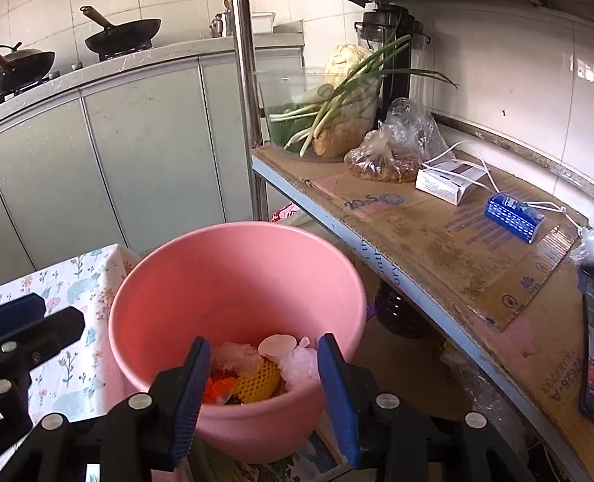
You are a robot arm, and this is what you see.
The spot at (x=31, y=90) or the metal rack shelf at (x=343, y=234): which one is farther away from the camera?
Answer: The spot at (x=31, y=90).
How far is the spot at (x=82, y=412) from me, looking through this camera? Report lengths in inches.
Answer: ~7.0 in.
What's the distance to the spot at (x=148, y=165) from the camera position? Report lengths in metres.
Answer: ~0.927 m.
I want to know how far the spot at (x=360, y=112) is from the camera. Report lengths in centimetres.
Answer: ~46.2 cm.
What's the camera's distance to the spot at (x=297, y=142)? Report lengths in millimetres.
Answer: ~491 mm.
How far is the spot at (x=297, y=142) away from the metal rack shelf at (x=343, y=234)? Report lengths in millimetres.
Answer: ~193 mm.
